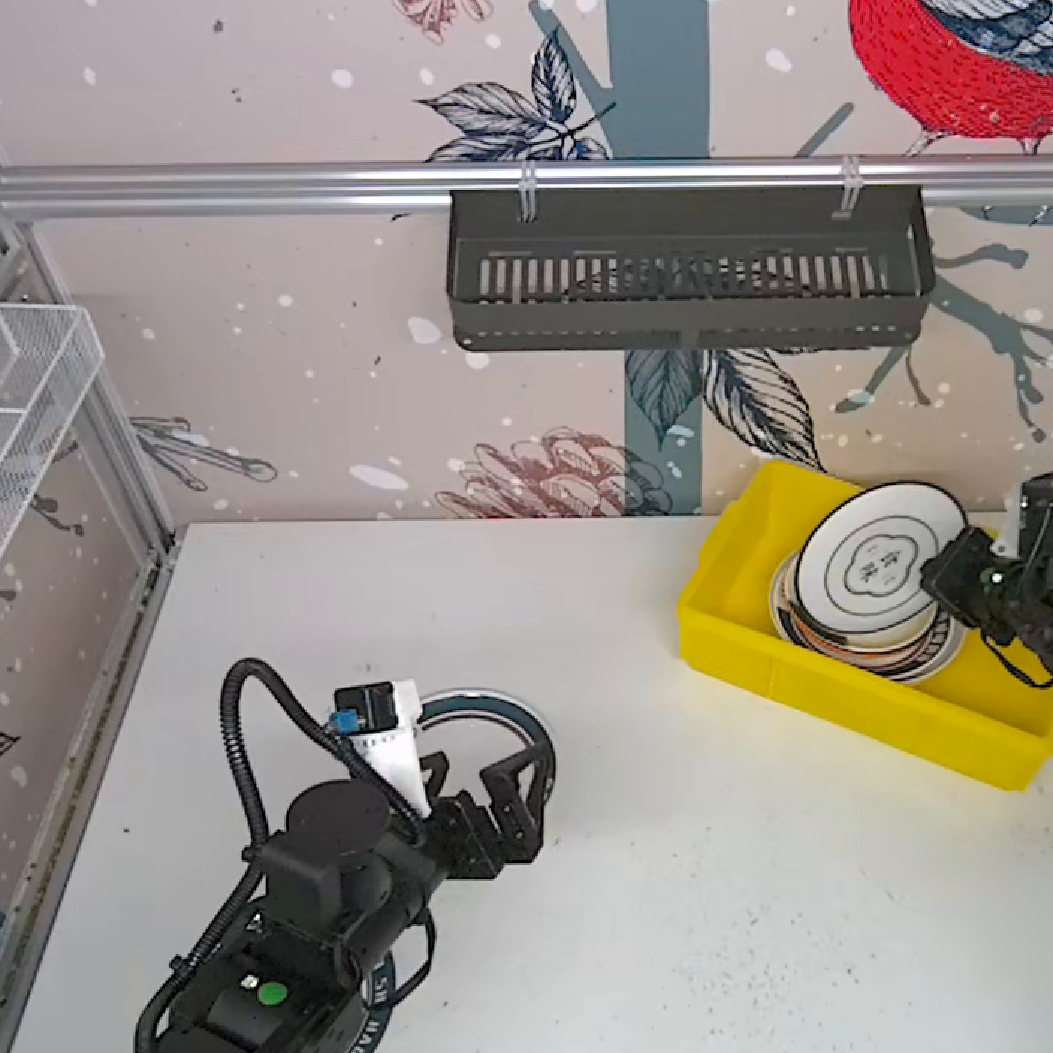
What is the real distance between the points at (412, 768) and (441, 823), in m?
0.041
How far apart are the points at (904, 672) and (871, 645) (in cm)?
4.2
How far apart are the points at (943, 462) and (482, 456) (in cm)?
51.5
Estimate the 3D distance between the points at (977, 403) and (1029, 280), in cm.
15.4
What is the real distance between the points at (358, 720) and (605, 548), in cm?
62.2
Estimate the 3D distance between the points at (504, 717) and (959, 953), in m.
0.465
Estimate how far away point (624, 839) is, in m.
0.989
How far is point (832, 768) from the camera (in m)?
1.043
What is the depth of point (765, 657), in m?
1.033
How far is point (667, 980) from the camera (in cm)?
90.3
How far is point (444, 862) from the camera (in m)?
0.700
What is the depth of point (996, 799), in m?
1.016
